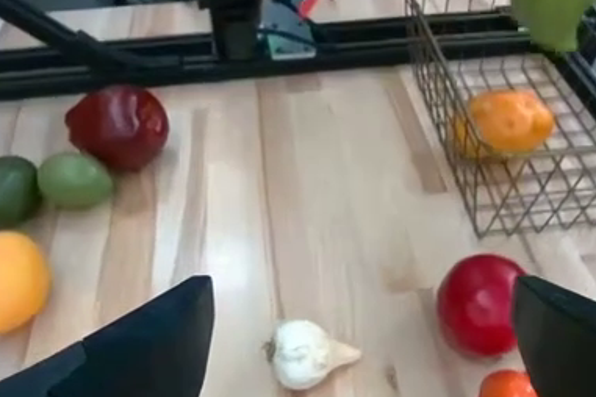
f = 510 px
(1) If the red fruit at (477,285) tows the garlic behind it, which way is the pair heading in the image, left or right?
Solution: Right
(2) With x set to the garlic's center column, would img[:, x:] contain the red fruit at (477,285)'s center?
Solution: Yes
